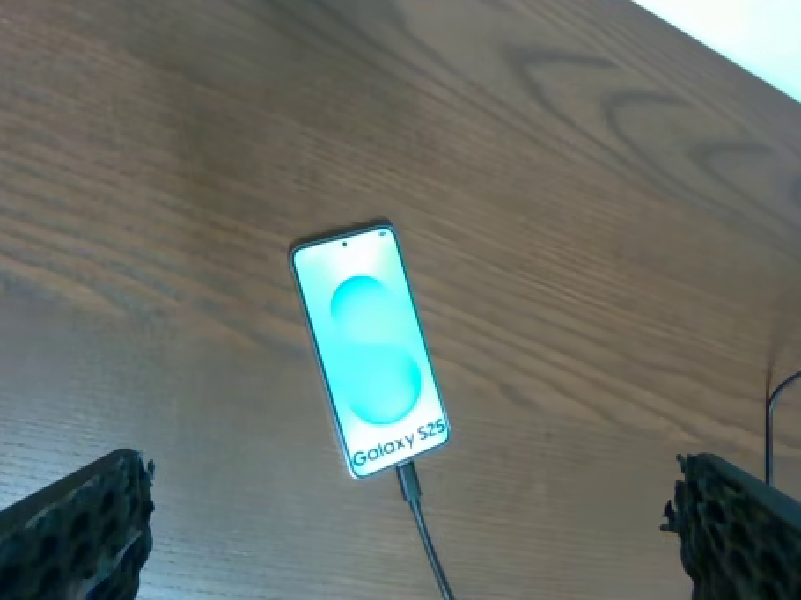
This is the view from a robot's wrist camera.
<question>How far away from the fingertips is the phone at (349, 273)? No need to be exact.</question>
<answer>10 inches.</answer>
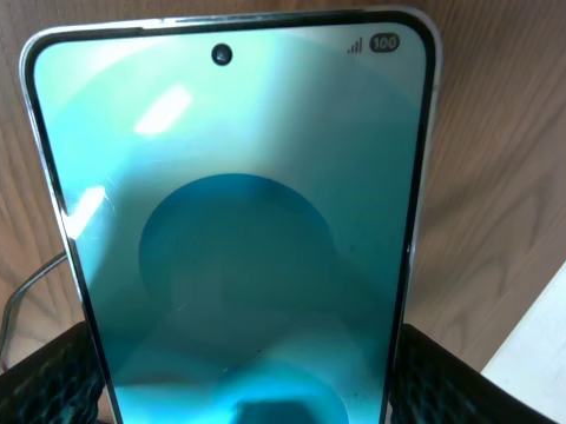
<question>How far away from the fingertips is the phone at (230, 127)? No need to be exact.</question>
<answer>2 inches.</answer>
